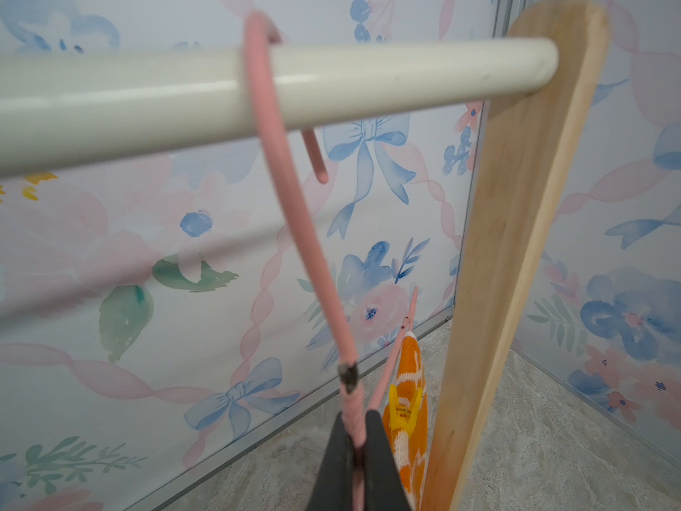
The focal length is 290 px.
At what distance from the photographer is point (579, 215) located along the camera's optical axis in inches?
16.39

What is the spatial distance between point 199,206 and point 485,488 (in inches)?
19.21

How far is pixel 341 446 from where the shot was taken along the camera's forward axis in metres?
0.075

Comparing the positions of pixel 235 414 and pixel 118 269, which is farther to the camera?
pixel 235 414

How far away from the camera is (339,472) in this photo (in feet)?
0.220

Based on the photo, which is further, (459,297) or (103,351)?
(103,351)

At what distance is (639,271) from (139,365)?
0.660 meters

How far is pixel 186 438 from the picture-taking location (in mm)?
422

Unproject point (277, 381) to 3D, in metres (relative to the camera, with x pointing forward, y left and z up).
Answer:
(0.472, 0.101, -0.193)

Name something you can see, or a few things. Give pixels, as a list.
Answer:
- yellow clothespin (402, 410)
- pink hanger (292, 213)

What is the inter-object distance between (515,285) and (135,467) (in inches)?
20.25

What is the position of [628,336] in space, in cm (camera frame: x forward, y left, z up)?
(40.5, -44.1, -11.6)

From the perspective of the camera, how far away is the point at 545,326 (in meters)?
0.518

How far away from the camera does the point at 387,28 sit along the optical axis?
342 mm

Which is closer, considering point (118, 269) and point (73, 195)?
point (73, 195)

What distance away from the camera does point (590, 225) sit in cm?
40.6

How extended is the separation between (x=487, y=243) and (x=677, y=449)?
0.600m

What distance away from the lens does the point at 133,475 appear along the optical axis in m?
0.397
